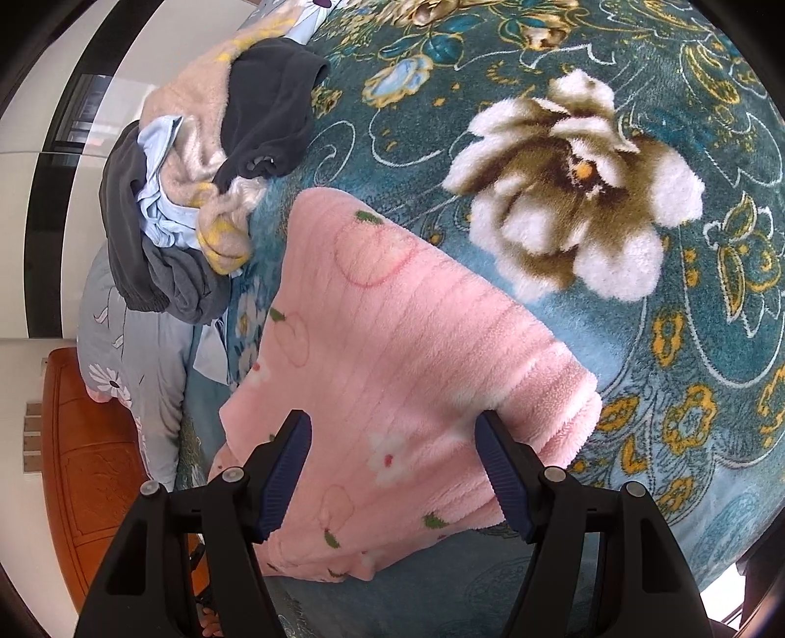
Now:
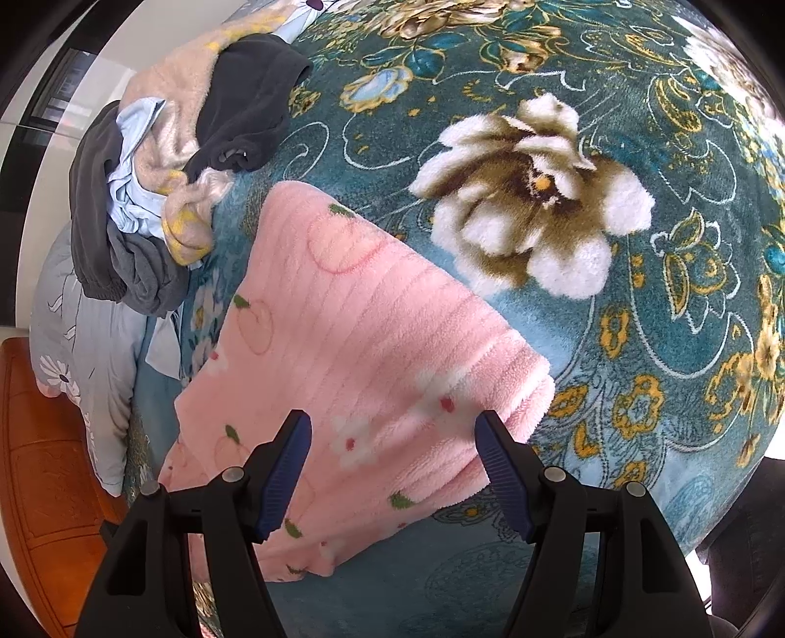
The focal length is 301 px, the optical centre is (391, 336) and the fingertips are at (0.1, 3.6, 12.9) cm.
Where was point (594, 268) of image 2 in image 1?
[645, 265]
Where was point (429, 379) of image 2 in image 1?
[467, 402]
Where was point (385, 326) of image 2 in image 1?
[419, 343]
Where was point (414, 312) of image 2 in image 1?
[449, 328]
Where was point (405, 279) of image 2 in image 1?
[438, 291]
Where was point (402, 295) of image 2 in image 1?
[436, 309]
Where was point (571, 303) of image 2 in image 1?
[621, 306]
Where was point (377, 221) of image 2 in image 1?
[411, 221]
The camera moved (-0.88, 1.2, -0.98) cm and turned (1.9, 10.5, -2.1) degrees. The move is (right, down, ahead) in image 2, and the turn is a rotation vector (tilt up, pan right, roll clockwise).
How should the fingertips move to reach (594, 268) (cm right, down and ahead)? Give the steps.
Same point in image 1: (645, 265)
Lens distortion: too large to triangulate
Estimated depth ~ 14.3 cm
Right of the camera ~ 11.9 cm
Down from the camera ~ -4.0 cm
Offset = (right, down, depth) - fingertips = (11.9, -4.0, 14.3) - (0.1, 3.6, 12.9) = (11.8, -7.6, 1.4) cm
Between the fingers? no
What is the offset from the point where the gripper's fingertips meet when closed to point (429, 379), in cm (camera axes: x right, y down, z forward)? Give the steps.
Same point in image 1: (467, 402)
Lens distortion: small
Corrected for the turn = (467, 402) rotated by (-1.9, -10.5, 2.1) degrees = (408, 412)
Parallax in y = 412 - 379 = 33 px
Pixels from centre = 412 - 336 = 76 px
Depth = (focal length * move down - pixels from centre * move ahead) / parallax = (301 * 1.2 - 76 * (-0.98)) / 33 = (361.2 - (-74.48)) / 33 = 435.68 / 33 = 13.2 cm
Right of the camera = (x - centre x) * depth / focal length = (429 - 391) * 13.2 / 301 = 1.7 cm
Down from the camera = (y - centre y) * depth / focal length = (379 - 336) * 13.2 / 301 = 1.9 cm
Offset = (right, down, depth) - fingertips = (1.7, 1.9, 13.2) - (0.1, 3.6, 12.9) = (1.6, -1.7, 0.3) cm
Between the fingers? maybe
